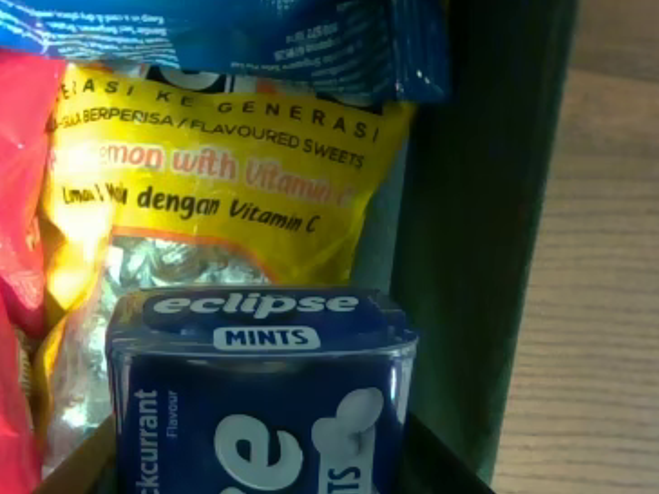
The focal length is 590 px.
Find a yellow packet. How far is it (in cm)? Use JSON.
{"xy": [218, 169], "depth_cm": 12.1}
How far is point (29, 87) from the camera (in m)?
0.123
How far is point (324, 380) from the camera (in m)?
0.070
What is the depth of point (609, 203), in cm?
16.2
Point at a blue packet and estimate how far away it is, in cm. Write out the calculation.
Position in the image: (259, 371)
Edges: (116, 427), (402, 427)
Span in the image = 402 - 116 = 286 px
Real span ≈ 3.5 cm
Distance = focal length · real span / span in the image = 590 · 3.5 / 286 = 7.2 cm
